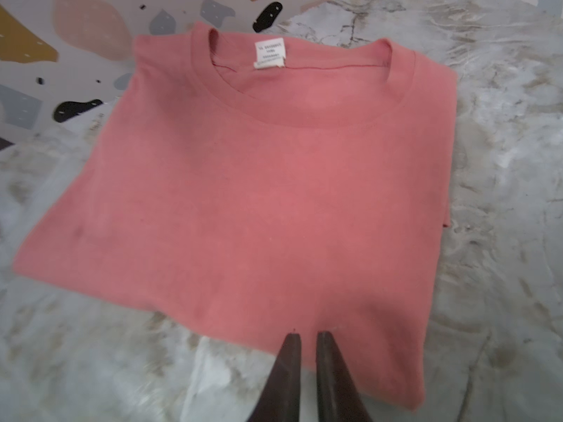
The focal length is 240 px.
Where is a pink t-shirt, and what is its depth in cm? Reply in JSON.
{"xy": [252, 210], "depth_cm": 15.6}
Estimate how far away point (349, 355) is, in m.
0.12
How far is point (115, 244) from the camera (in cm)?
15.4
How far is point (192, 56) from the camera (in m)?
0.21
